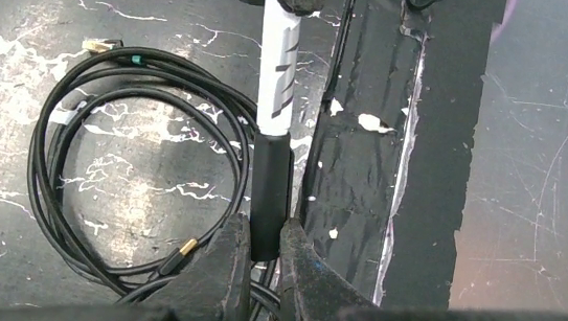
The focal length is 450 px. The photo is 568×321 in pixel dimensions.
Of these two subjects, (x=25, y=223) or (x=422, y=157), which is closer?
(x=25, y=223)

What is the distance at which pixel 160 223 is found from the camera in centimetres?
31.3

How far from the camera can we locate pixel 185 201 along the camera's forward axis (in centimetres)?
31.8

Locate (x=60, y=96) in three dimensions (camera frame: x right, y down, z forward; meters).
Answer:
(-0.148, -0.042, 0.295)

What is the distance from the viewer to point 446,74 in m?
0.367

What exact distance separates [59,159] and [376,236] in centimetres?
23.1

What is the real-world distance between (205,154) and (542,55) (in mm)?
292

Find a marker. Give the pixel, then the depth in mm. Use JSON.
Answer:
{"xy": [278, 69], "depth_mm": 124}

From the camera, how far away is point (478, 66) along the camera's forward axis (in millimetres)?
373

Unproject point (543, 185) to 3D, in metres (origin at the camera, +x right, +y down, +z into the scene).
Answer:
(0.206, 0.020, 0.362)

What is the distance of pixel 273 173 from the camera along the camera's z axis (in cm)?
13.4

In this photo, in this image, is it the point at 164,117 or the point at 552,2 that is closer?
the point at 164,117

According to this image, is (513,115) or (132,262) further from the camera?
(513,115)

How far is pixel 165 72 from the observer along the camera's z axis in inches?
12.62

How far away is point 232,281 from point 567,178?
367 millimetres

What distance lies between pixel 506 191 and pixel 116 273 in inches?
11.66

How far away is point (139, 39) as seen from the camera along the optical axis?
1.101ft

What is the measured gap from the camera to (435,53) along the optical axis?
36.9 centimetres
